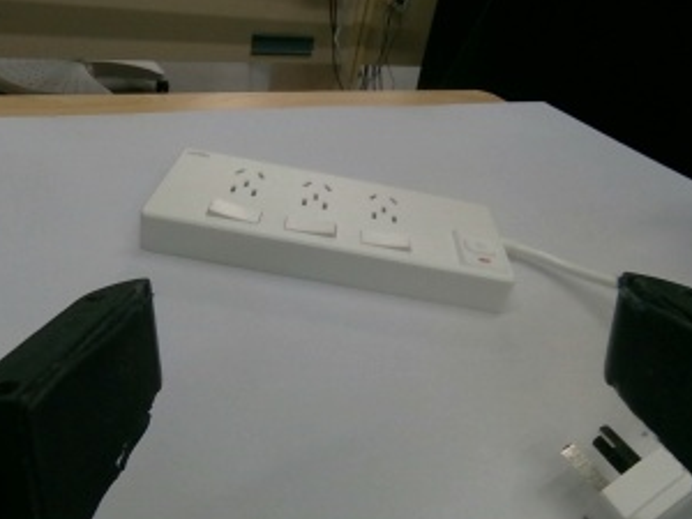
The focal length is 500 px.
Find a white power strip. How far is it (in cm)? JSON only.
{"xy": [243, 213], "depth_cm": 28.8}
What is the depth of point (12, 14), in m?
1.184
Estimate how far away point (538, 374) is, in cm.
26.3
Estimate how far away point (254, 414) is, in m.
0.214
